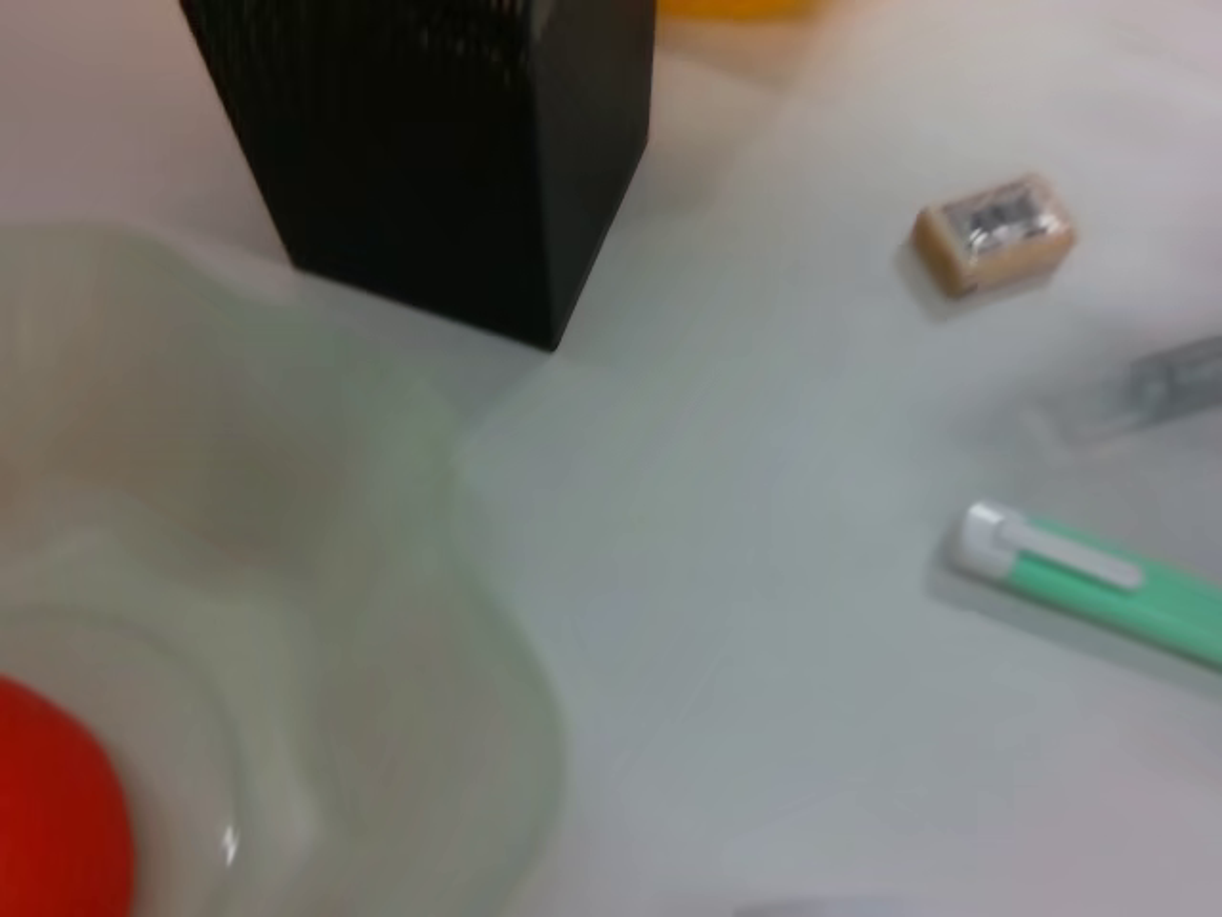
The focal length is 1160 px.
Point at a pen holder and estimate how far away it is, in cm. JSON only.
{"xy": [443, 151], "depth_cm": 22.7}
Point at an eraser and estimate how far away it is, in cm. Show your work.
Position in the image: (1007, 234)
Edge pixels: (981, 194), (1009, 284)
Apparent size = √((1009 − 981)² + (284 − 194)²) = 94 px
Actual size ≈ 2.3 cm
Distance = focal length × actual size ÷ apparent size = 1160 × 2.3 ÷ 94 = 28.4 cm
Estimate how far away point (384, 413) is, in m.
0.227
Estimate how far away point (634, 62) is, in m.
0.261
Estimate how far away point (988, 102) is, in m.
0.320
